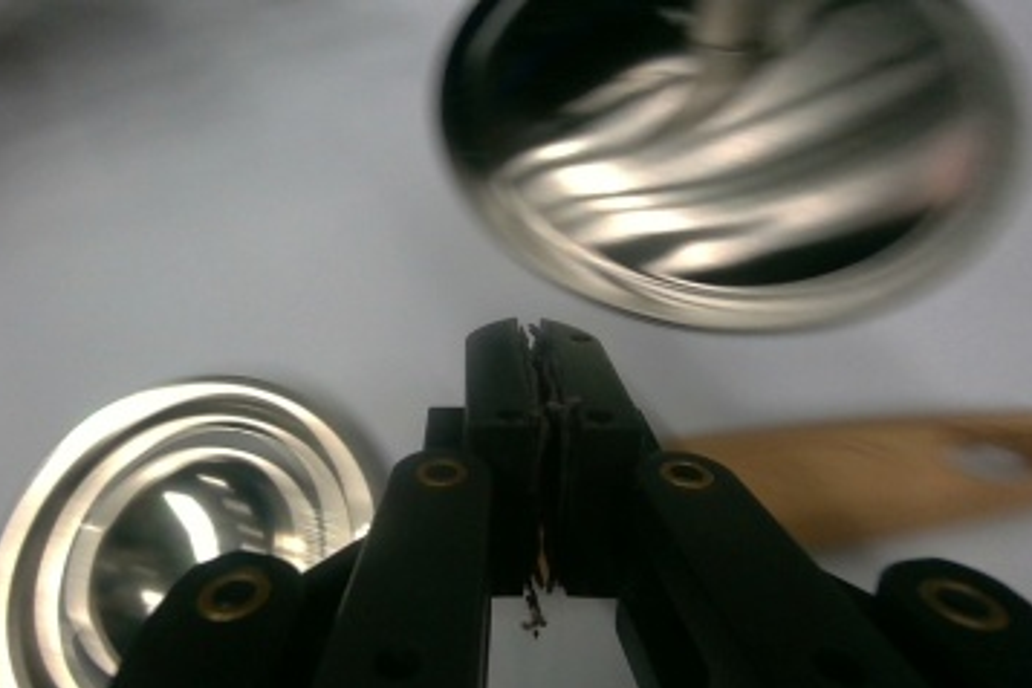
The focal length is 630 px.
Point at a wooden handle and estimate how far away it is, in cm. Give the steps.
Position in the image: (854, 484)
Endpoints: (871, 423), (882, 535)
Apparent size = √((882 − 871)² + (535 − 423)²) = 113 px
True size ≈ 1.9 cm
Distance = focal length × true size ÷ apparent size = 630 × 1.9 ÷ 113 = 10.6 cm
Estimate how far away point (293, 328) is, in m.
0.150
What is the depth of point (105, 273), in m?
0.161
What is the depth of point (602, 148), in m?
0.158
